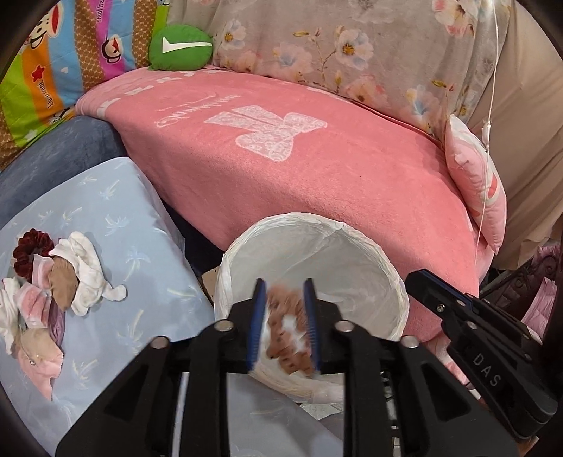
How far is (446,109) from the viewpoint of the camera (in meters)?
0.552

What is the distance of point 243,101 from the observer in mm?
525

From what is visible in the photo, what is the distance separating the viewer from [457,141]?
438 mm

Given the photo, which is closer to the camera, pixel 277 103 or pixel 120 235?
pixel 120 235

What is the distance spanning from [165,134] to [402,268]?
0.517 m

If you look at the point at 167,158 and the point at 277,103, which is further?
the point at 277,103

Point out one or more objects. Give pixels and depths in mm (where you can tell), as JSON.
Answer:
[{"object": "green round pillow", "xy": [181, 47]}, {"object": "pink blanket", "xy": [317, 169], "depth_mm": 369}, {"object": "dark red scrunchie", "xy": [30, 250]}, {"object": "brown scrunchie", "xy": [289, 330]}, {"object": "pale blue cushion", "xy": [141, 211], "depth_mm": 279}, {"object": "bin", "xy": [394, 281], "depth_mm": 275}]

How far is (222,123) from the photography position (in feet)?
1.325

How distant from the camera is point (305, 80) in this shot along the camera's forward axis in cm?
77.8

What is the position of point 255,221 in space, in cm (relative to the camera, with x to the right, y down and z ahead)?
(-5.5, -1.5, 38.4)

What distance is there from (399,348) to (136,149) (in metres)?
0.646

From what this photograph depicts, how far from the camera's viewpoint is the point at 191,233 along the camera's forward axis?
53.0 cm

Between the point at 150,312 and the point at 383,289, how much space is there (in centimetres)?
31.2

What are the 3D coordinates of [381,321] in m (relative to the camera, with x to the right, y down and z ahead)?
(0.137, 0.132, 0.270)

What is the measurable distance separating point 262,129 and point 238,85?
0.377 metres

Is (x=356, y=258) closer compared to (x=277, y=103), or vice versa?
(x=356, y=258)

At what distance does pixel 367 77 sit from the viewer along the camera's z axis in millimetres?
647

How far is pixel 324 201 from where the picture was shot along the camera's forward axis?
1.061 ft
